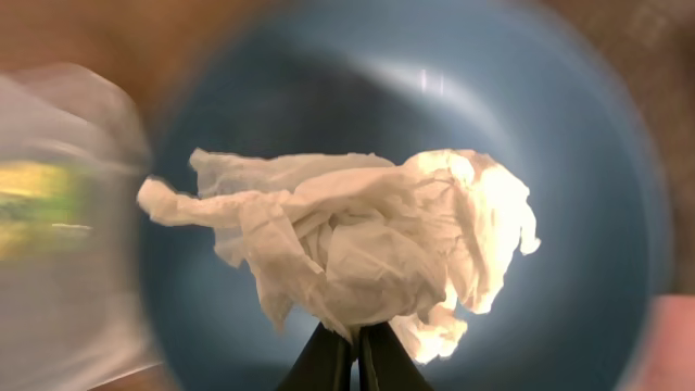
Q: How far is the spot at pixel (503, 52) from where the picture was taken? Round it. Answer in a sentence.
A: The distance between the lens and the spot at pixel (503, 52) is 6 in.
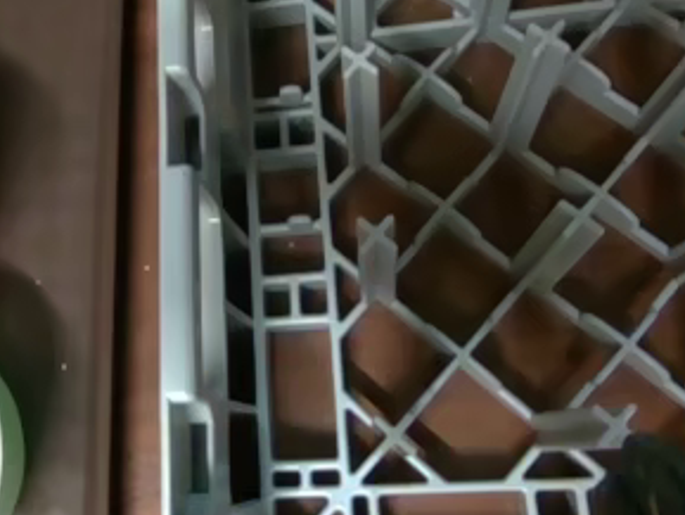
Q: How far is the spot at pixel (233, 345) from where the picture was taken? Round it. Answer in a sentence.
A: The distance between the lens and the spot at pixel (233, 345) is 11 in.
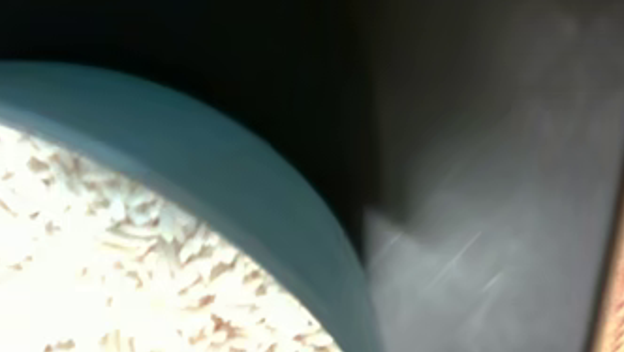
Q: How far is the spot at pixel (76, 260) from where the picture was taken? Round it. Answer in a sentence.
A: The distance between the lens and the spot at pixel (76, 260) is 5 in.
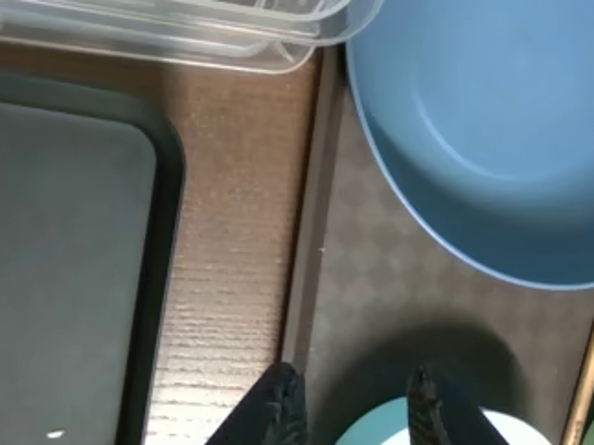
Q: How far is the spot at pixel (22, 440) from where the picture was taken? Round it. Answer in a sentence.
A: The distance between the lens and the spot at pixel (22, 440) is 10 in.
